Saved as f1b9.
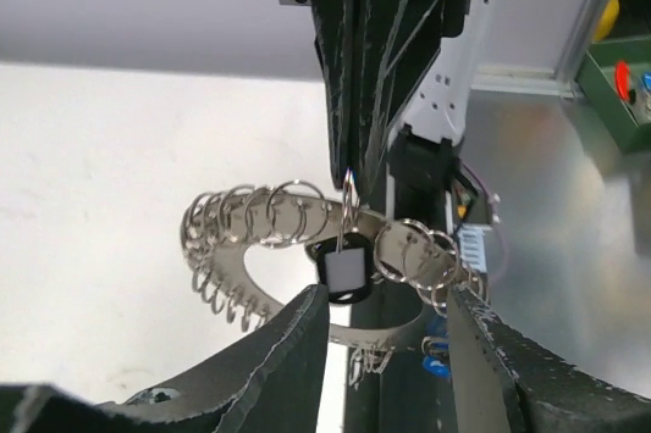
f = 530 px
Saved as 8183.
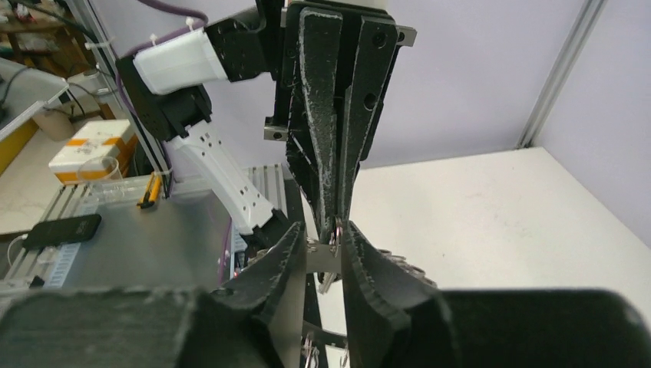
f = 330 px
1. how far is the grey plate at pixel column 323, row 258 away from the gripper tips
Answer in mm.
42 mm, roughly.
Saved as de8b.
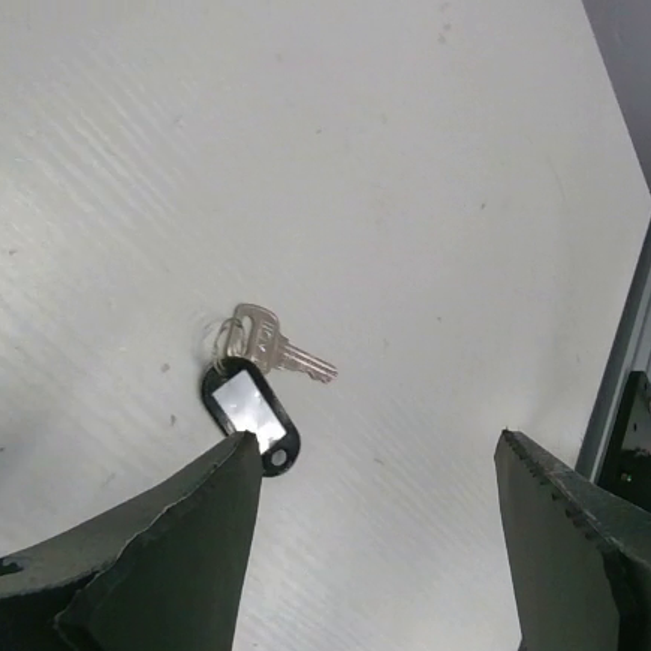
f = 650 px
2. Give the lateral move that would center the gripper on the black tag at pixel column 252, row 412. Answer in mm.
Probably 45 mm to the left.
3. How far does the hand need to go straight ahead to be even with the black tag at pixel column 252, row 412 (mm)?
Roughly 49 mm ahead of the tips.
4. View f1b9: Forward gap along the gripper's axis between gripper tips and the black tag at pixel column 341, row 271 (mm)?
29 mm from the fingertips.
